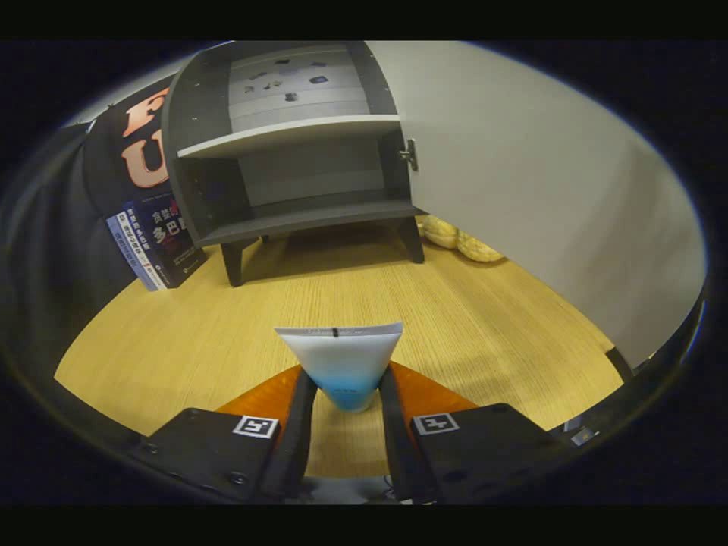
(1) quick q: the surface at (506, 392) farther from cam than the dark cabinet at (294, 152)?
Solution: no
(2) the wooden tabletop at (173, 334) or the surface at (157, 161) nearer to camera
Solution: the wooden tabletop at (173, 334)
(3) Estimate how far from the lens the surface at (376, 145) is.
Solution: 61.0 centimetres
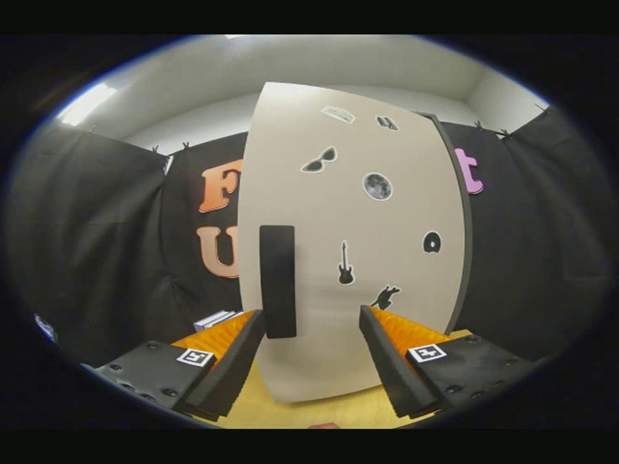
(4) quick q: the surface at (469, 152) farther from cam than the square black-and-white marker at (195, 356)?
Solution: yes
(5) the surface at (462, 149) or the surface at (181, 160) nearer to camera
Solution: the surface at (462, 149)
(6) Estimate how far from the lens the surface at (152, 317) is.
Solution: 82.4 centimetres
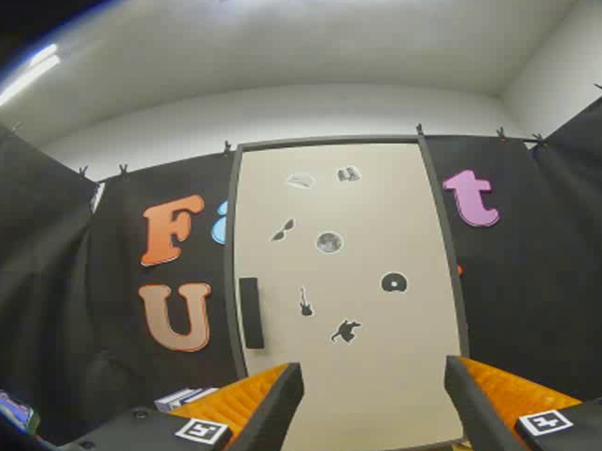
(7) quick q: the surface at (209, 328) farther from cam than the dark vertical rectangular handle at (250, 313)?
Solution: yes
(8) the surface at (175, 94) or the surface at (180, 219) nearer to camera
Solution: the surface at (180, 219)
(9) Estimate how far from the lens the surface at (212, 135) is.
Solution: 211.8 centimetres
